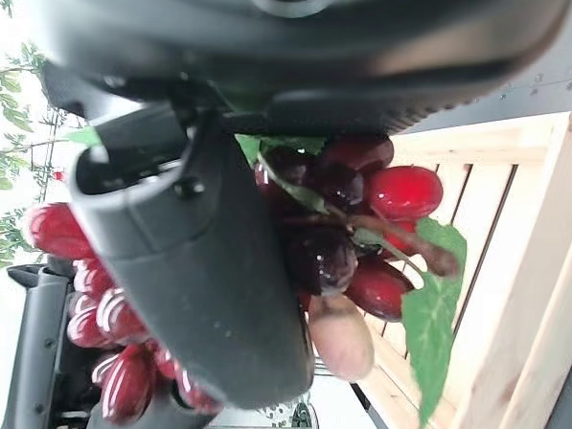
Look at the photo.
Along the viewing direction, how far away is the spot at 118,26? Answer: 39 millimeters
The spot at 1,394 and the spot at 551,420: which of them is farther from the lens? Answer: the spot at 551,420
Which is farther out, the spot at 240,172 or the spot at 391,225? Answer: the spot at 391,225
